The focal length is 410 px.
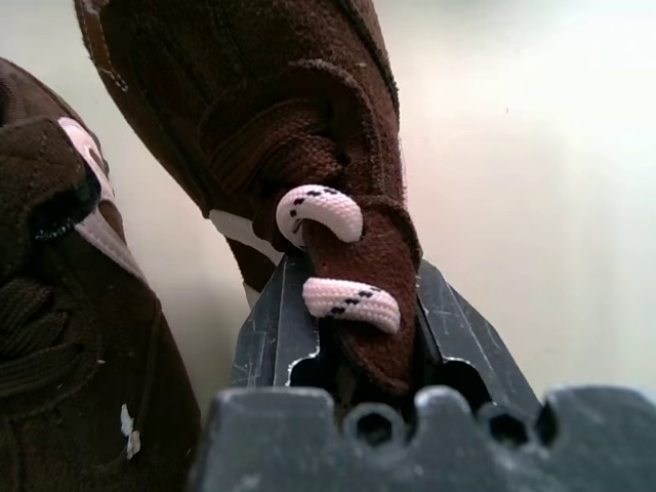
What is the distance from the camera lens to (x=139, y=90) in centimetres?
8.2

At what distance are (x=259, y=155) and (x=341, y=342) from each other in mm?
38

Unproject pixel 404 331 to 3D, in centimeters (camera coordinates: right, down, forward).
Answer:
(1.3, 1.4, 6.5)

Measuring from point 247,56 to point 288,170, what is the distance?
0.072ft

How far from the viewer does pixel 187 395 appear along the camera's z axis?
0.137 m

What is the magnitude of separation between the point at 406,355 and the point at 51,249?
0.110m

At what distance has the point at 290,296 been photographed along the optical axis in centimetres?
7.0

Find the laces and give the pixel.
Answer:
(338, 297)

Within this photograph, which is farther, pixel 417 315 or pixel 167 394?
pixel 167 394

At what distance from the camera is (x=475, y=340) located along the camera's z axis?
64 mm

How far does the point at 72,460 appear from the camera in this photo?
11.6 centimetres

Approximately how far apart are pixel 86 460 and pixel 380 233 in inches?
4.50

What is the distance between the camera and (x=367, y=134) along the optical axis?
0.072 metres

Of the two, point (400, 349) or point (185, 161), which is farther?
point (185, 161)

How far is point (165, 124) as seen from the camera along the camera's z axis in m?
0.086

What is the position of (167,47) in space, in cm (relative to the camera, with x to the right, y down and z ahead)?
(-2.9, -3.7, 7.5)

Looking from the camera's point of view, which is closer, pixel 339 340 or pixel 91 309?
pixel 339 340

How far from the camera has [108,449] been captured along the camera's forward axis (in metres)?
0.121
